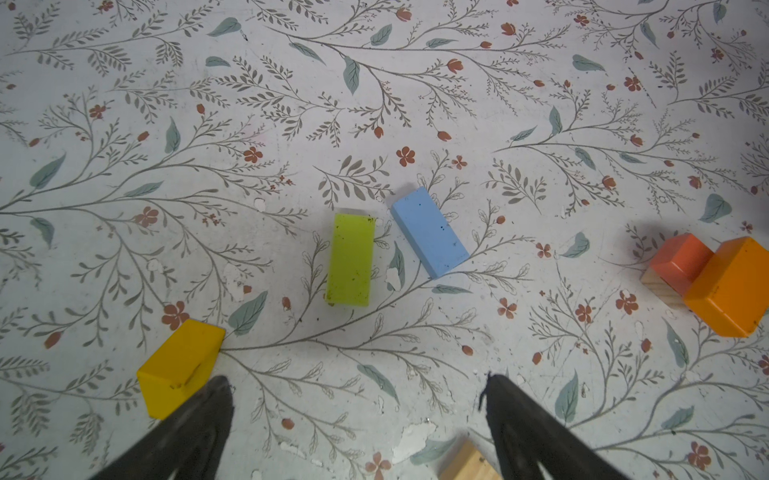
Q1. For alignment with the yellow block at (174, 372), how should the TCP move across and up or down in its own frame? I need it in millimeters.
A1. left: 107 mm and down: 48 mm

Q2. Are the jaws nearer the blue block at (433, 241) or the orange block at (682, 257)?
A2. the blue block

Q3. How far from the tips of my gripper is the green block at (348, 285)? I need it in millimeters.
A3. ~94 mm

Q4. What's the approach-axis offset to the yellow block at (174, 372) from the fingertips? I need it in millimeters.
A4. ~47 mm

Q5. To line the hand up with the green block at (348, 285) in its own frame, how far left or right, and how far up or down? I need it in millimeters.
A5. left: 8 mm and down: 23 mm

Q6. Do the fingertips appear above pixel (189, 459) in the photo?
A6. yes

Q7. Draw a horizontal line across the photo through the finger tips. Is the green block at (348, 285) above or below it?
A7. above

